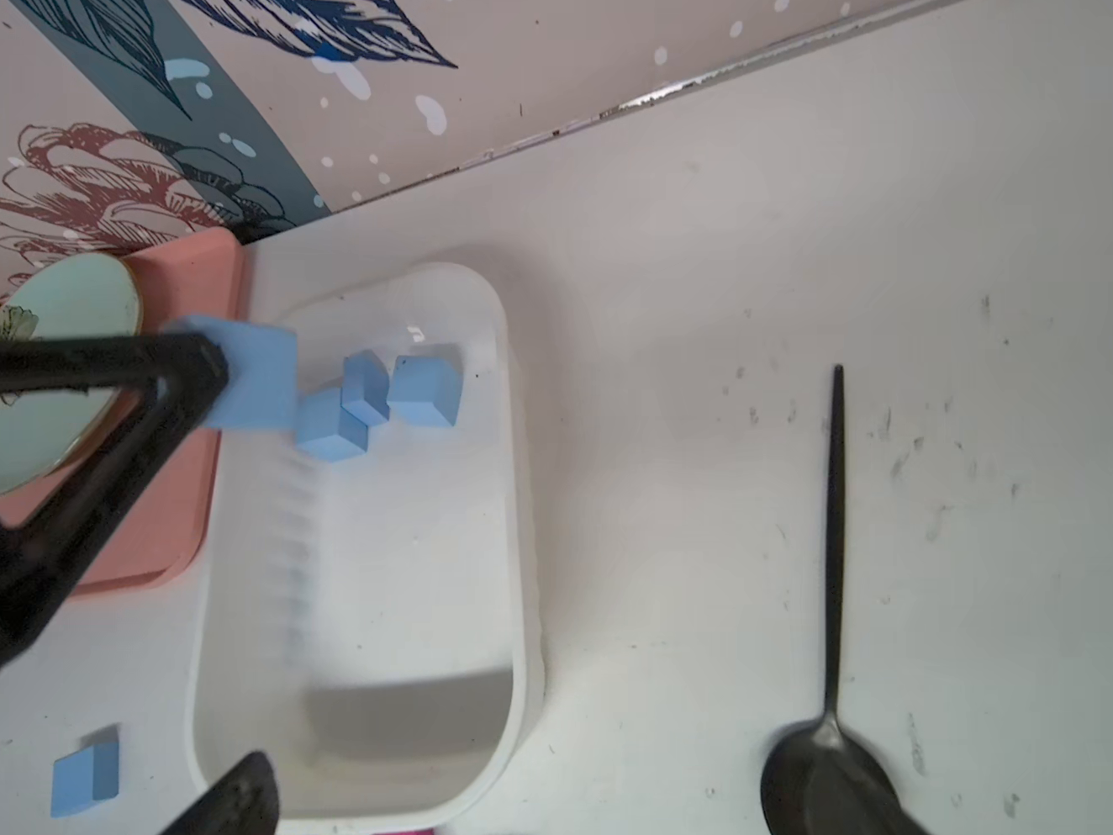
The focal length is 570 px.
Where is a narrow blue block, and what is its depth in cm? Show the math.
Pixel: (426, 384)
Opposite edges: (390, 386), (459, 396)
Apparent span = √((459 − 390)² + (396 − 386)²) = 70 px
Real span ≈ 3.9 cm
Distance = focal length × real span / apparent span = 570 × 3.9 / 70 = 31.8 cm
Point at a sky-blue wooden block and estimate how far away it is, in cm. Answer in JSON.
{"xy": [90, 769], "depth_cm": 32.2}
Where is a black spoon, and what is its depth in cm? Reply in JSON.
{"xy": [819, 734], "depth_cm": 23.4}
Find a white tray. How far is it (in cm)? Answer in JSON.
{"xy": [371, 633], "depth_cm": 31.2}
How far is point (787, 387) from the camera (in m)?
0.290
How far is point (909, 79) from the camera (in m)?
0.328
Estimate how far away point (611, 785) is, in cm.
25.5
